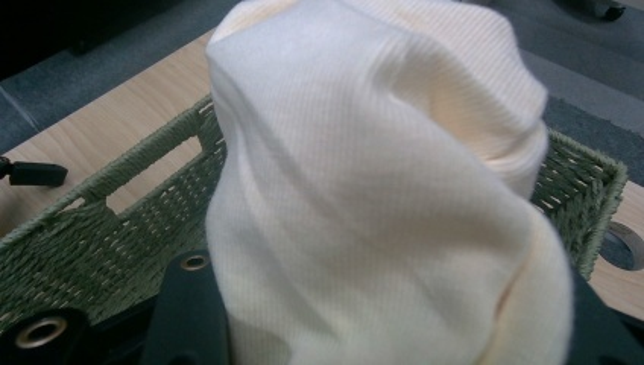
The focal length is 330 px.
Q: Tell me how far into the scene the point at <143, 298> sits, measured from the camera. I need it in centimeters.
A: 27.0 cm.
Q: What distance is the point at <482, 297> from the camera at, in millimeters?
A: 62 mm.
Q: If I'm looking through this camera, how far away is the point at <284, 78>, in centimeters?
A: 6.3 cm.
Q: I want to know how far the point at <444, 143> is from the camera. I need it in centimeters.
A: 5.9 cm.
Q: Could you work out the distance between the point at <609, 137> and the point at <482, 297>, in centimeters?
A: 150.8 cm.
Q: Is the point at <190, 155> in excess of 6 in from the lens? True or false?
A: True.
